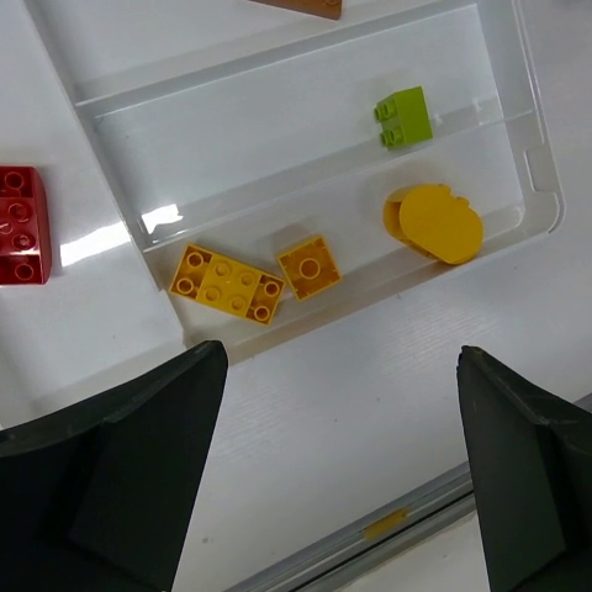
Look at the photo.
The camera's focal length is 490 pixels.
Would you be wrong to say the lime green brick seen at (402, 116) is in neither the centre nor the left of the picture?

no

If one person said the small red plastic brick seen at (5, 196) is left of the lime green brick seen at (402, 116) and another said the lime green brick seen at (402, 116) is left of the small red plastic brick seen at (5, 196), which claim would be right, the second claim or the first claim?

the first claim

In an image editor, if I drag the gripper horizontally until it overlaps the small red plastic brick seen at (5, 196), which direction, right or left, do I drag?

left

